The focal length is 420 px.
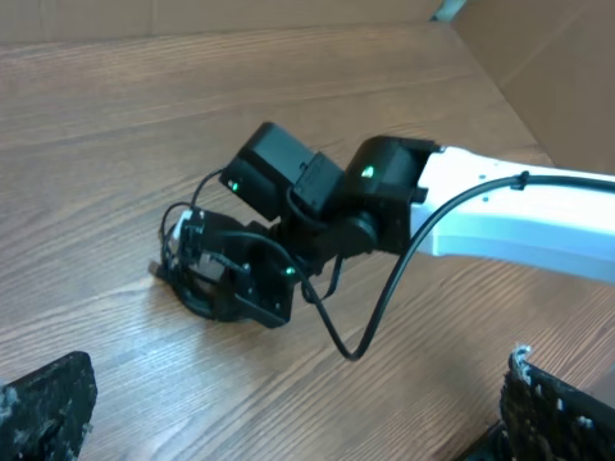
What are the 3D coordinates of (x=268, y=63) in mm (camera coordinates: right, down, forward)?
(-68, -292, 725)

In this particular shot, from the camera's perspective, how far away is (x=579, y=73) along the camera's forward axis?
84.3 cm

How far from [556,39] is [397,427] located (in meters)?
0.830

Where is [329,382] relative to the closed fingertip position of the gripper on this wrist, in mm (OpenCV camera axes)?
(29, 155, 423)

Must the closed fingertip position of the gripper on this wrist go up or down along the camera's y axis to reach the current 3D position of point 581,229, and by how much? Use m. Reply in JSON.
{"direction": "up", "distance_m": 0.034}

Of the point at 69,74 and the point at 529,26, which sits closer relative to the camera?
the point at 69,74

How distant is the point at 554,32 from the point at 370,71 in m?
0.398

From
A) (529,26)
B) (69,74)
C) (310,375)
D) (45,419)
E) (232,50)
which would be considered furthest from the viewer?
(529,26)

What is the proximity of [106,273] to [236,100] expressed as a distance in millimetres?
337

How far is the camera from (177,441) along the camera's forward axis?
0.429 meters

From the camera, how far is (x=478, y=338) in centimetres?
63.6

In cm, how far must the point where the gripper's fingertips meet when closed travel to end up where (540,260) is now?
22.2

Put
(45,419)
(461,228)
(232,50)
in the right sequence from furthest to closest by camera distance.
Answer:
(232,50), (461,228), (45,419)

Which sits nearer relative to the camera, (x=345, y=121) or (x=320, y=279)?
(x=320, y=279)

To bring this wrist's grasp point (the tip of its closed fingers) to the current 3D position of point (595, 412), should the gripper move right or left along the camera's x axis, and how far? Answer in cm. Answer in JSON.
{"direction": "right", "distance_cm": 5.0}

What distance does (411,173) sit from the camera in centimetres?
29.2

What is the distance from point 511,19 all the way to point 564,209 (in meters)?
0.872

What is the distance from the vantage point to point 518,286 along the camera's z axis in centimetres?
71.8

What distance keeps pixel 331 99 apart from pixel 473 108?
14.10 inches

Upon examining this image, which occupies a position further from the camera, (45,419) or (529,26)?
(529,26)

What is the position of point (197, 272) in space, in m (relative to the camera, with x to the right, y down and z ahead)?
(-0.122, 0.046, 0.461)

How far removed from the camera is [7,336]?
412mm

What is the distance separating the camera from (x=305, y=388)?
503 mm

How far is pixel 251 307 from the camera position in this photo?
392 mm

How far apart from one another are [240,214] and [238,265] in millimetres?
185

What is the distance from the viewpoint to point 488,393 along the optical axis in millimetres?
599

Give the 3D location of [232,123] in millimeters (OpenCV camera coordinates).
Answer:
(-115, -164, 638)
